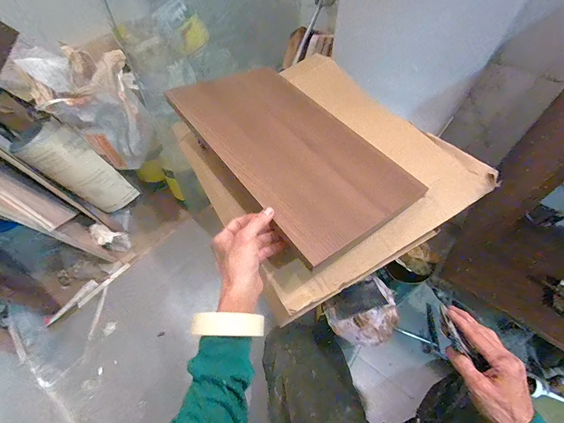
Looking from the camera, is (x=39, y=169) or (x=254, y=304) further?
(x=39, y=169)

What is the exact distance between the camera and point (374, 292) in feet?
2.218

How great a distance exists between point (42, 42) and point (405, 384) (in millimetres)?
1794

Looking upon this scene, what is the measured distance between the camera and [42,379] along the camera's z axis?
74.5cm

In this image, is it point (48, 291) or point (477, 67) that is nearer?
point (477, 67)

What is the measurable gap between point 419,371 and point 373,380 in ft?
0.422

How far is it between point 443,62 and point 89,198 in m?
1.211

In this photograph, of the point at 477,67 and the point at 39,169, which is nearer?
the point at 477,67

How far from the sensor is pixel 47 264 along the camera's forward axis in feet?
3.012

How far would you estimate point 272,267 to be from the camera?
1.473ft

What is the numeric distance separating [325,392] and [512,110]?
0.847 m

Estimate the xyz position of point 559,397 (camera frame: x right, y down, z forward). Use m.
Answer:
(0.744, 0.498, 0.748)

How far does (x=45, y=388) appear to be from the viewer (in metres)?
0.731

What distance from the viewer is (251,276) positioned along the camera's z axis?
35.7 centimetres

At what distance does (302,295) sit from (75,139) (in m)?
0.868

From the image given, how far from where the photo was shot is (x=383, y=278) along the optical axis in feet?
2.508

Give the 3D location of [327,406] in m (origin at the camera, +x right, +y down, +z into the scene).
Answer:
(0.090, 0.383, 0.548)

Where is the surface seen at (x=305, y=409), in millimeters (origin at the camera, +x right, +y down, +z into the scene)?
(46, 383, 540)

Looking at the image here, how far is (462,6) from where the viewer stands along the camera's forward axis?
60.8 cm

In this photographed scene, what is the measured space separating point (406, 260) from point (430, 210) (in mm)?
296

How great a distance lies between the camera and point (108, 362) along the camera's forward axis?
2.539 ft

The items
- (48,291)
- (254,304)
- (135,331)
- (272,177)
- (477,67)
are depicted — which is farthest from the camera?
(48,291)

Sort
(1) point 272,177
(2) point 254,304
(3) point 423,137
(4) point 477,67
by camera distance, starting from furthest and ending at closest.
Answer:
(4) point 477,67 → (3) point 423,137 → (1) point 272,177 → (2) point 254,304
